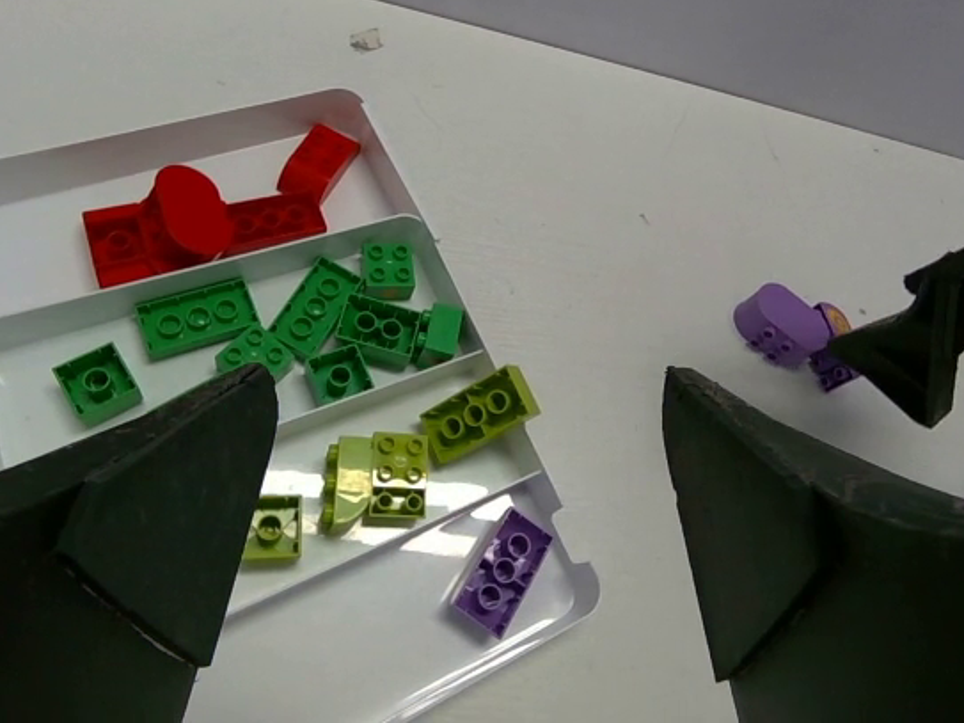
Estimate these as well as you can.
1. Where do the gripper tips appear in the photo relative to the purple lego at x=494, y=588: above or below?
above
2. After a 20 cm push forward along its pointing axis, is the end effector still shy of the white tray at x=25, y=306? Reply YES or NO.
NO
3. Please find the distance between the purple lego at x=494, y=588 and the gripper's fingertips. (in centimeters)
26.6
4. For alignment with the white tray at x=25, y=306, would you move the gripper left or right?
left
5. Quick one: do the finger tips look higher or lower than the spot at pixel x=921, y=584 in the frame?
higher
